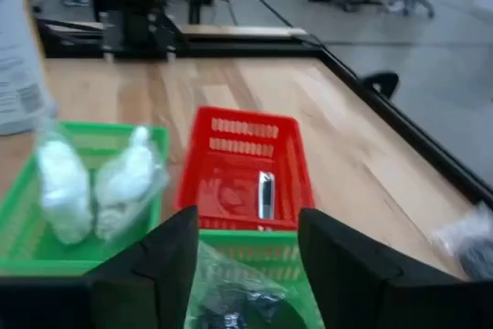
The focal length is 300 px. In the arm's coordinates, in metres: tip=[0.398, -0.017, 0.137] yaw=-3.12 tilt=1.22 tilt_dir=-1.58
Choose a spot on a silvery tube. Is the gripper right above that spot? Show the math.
Silvery tube: at (265, 194)
Where the gripper would land: (222, 320)
Offset right in the picture ≈ 0.050 m
Offset up in the picture ≈ 0.146 m
Picture right, in the arm's axes = (cos(yaw), sin(yaw)) = (cos(-3.12), sin(-3.12)) = (-1.000, -0.022)
Picture up, in the arm's axes = (-sin(yaw), cos(yaw)) = (0.022, -1.000)
Move = offset right * picture right + offset up * picture up = 0.050 * (-1.000, -0.022) + 0.146 * (0.022, -1.000) = (-0.047, -0.147) m
Goal = tip + move = (0.398, -0.017) + (-0.047, -0.147) = (0.351, -0.164) m
Distance to move = sqrt((-0.047)^2 + (-0.147)^2) = 0.154 m
Lined up (within 0.02 m)? 0.154 >= 0.02, so no
